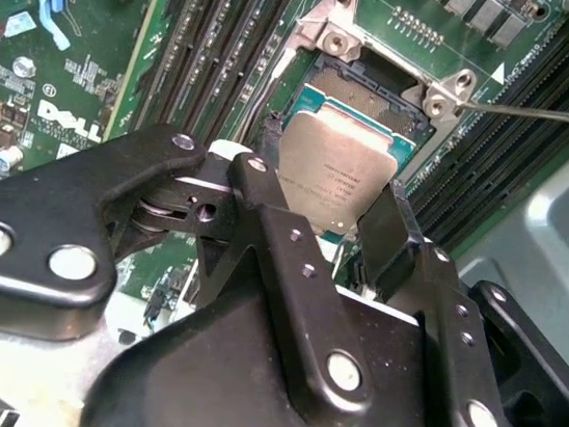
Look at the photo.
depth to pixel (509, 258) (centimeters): 18
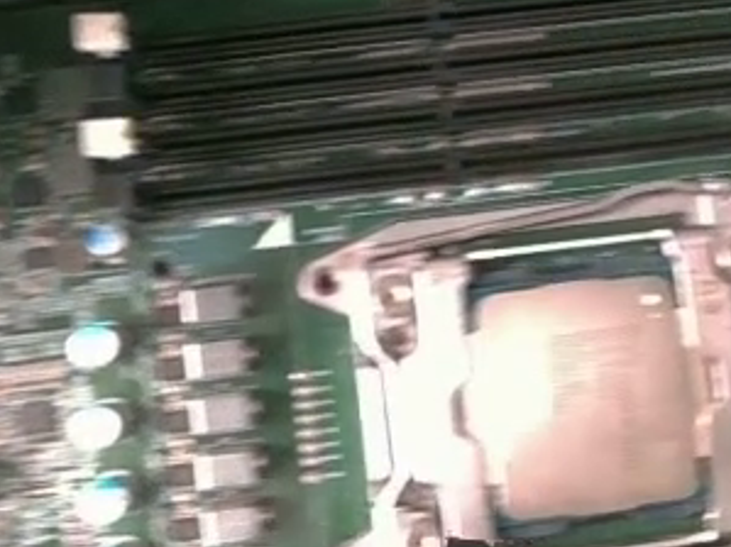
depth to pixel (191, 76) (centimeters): 19
